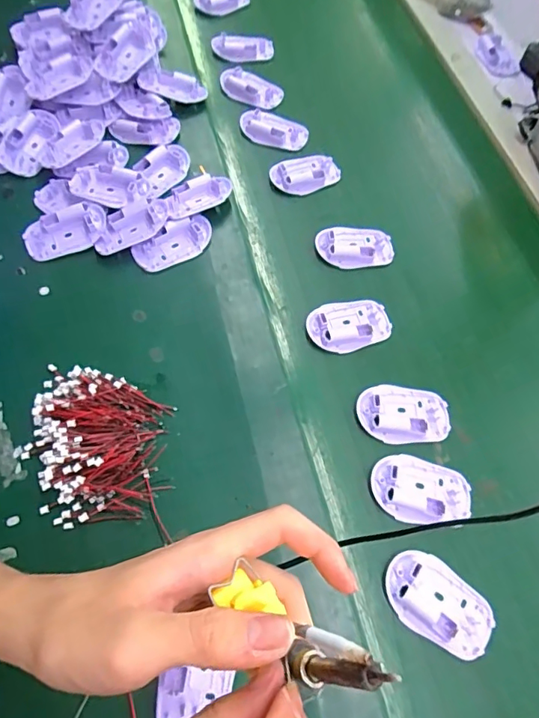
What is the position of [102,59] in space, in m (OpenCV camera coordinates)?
(-0.222, -0.397, 0.621)

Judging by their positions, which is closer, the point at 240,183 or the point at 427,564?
the point at 427,564

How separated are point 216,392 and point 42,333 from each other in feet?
0.655

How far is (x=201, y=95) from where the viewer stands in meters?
0.658

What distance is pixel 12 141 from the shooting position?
1.928ft

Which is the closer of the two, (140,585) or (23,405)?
(140,585)

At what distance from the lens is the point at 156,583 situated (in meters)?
0.208

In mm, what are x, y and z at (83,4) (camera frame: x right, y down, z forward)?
(-242, -462, 608)

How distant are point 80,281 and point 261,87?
0.393 m

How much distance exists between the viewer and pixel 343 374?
0.524 m

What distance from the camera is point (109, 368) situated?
503 millimetres

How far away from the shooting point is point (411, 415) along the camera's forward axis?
0.509m

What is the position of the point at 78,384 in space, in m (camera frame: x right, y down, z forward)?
(-0.191, 0.025, 0.479)

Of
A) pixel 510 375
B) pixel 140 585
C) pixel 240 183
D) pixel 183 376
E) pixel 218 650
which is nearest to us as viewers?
pixel 218 650

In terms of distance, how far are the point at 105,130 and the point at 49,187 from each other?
0.360 feet

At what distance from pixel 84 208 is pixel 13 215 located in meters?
0.090

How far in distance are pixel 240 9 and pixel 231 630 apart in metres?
0.878

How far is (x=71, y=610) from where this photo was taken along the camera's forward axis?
0.666 ft

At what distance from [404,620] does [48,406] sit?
0.377 metres

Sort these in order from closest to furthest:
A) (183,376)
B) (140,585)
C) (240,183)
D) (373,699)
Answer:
(140,585)
(373,699)
(183,376)
(240,183)

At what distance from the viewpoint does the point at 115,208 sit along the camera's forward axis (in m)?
0.565

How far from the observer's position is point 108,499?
442mm

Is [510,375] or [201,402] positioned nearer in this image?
[201,402]
